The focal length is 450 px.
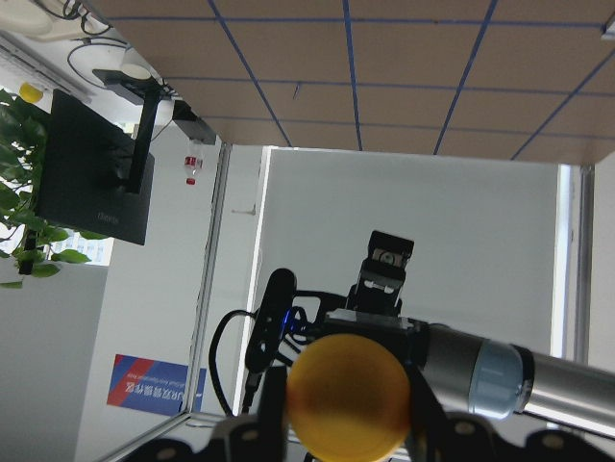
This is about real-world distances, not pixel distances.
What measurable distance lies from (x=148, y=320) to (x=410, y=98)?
216.4 centimetres

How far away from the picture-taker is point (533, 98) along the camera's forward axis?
3.290ft

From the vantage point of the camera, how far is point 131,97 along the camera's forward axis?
1364mm

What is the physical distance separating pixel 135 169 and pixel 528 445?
1324mm

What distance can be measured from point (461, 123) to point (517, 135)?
168 mm

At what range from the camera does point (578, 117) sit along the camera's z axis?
3.504 ft

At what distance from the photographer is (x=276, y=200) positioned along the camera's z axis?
8.874 ft

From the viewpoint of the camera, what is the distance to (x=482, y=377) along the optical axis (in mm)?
423

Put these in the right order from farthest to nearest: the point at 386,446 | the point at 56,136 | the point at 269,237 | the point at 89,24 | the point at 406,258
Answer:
the point at 269,237 > the point at 56,136 > the point at 89,24 > the point at 406,258 > the point at 386,446

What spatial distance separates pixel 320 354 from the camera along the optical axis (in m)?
0.15

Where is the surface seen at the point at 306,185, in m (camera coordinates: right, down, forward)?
(-0.021, -0.276, 2.695)

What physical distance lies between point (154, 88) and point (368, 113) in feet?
2.01

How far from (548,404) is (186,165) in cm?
135.3

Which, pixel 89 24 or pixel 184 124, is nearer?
pixel 89 24

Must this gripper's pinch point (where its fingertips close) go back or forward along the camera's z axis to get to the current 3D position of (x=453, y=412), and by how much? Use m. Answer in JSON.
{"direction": "back", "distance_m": 0.038}

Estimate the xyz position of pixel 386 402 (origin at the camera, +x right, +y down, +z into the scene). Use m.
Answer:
(0.024, 0.053, 0.137)

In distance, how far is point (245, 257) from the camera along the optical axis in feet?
8.75

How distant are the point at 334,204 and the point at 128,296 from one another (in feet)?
4.46

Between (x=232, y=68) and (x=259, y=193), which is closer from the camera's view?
(x=232, y=68)

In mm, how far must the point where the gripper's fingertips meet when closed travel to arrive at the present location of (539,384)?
385

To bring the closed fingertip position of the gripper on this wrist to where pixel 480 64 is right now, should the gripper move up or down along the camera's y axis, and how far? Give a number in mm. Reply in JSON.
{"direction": "up", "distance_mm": 390}

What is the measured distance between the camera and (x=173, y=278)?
2.67 metres

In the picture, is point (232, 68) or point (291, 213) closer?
point (232, 68)

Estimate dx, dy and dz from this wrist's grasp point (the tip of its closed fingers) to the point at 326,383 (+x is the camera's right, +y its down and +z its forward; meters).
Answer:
(-0.006, -0.010, -0.019)

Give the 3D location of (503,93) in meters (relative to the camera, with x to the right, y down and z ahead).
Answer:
(0.433, -0.307, 0.999)

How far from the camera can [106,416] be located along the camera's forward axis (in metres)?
2.61

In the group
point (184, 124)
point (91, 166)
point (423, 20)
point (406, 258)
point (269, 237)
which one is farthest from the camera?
point (269, 237)
